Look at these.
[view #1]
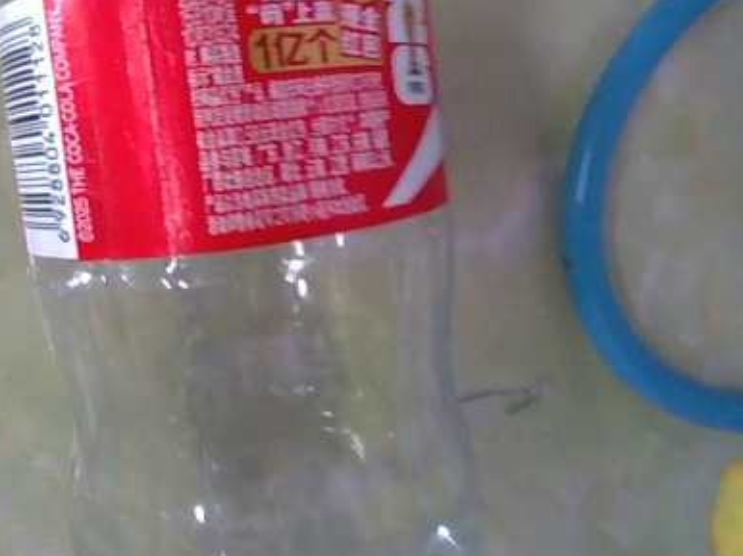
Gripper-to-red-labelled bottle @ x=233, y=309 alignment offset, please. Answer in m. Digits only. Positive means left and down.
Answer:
0.01, -0.03
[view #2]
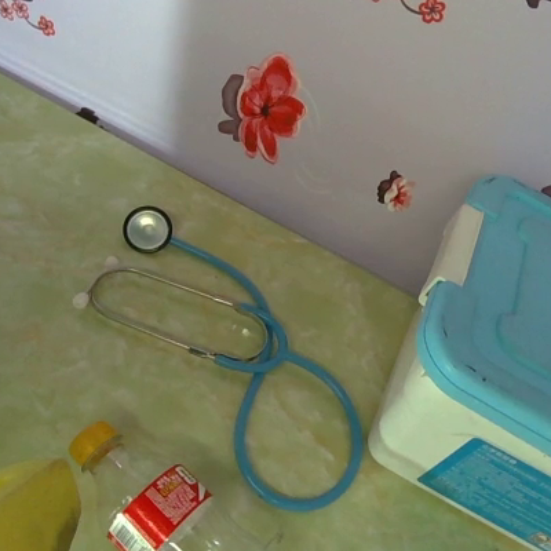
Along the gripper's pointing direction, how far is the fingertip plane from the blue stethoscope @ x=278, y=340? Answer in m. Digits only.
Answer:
0.35
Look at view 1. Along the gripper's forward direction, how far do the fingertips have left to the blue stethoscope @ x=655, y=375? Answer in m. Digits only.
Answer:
0.06
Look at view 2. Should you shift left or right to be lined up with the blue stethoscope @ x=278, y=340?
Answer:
left
